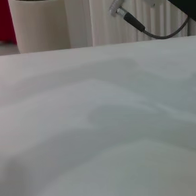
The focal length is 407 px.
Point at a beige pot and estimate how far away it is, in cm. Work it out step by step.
Position in the image: (40, 20)
Opposite edges: (13, 25), (66, 17)
Span in pixels = √((66 - 13)² + (25 - 17)²) = 54 px
True span ≈ 24.7 cm
Depth = focal length × true span / span in pixels = 407 × 24.7 / 54 = 186.2 cm
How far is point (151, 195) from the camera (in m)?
0.36
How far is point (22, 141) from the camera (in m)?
0.45
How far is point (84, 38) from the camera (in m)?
2.10
